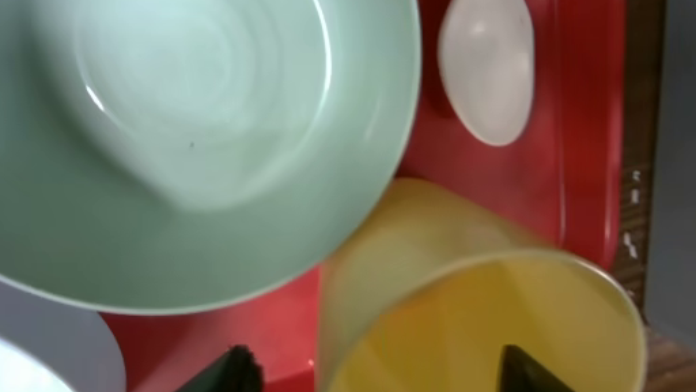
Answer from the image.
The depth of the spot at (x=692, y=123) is 15 centimetres.
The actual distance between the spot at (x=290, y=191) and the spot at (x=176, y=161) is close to 4 centimetres.
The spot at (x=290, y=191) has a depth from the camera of 15 centimetres.
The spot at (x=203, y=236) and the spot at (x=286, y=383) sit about 8 centimetres from each other.
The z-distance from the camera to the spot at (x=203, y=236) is 14 centimetres.
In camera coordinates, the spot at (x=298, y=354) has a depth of 18 centimetres.
